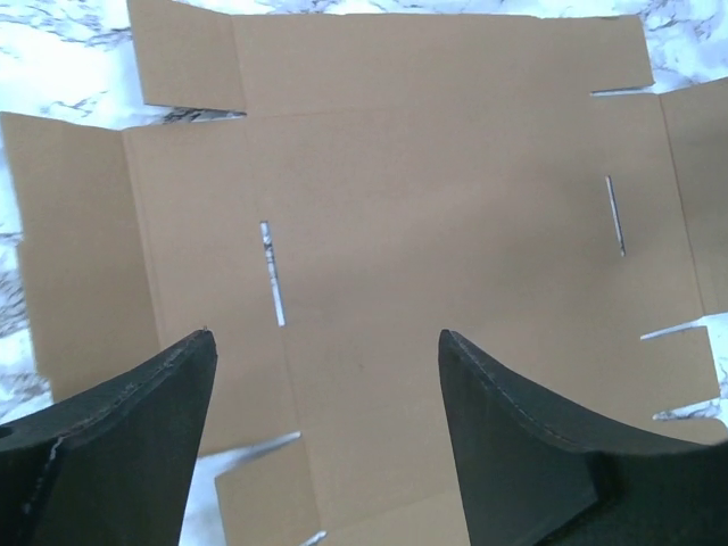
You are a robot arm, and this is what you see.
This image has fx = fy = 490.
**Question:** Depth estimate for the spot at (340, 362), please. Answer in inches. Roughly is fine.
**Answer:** 11 inches, roughly.

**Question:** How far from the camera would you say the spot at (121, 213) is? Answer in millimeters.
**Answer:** Maybe 255 millimeters.

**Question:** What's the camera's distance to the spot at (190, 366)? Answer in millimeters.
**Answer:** I'd say 122 millimeters.

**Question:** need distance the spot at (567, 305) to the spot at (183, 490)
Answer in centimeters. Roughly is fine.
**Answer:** Roughly 29 centimeters in a straight line.

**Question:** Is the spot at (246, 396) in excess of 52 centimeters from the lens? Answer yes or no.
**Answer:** No

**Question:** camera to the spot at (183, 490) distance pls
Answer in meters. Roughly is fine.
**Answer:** It's about 0.12 meters away.

